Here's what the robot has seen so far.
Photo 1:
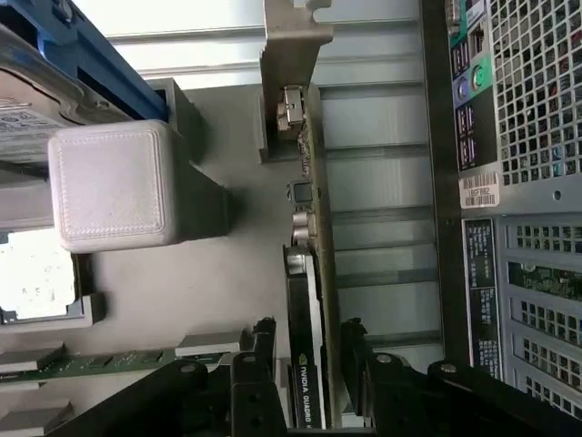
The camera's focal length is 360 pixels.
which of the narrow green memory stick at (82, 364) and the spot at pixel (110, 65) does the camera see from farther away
The narrow green memory stick at (82, 364) lies farther out.
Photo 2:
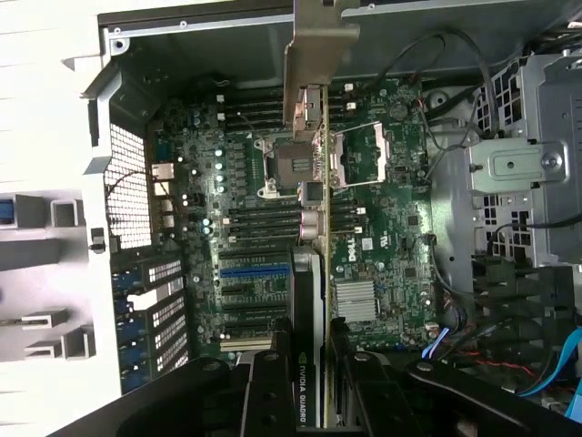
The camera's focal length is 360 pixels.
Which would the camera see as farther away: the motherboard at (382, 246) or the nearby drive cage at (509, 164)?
The motherboard is more distant.
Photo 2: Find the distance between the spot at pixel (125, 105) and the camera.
Depth: 0.31 m.
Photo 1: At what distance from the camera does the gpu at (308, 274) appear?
I'd estimate 0.14 m.
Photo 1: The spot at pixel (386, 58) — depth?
Roughly 0.23 m.
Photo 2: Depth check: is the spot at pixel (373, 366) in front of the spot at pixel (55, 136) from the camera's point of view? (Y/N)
Y
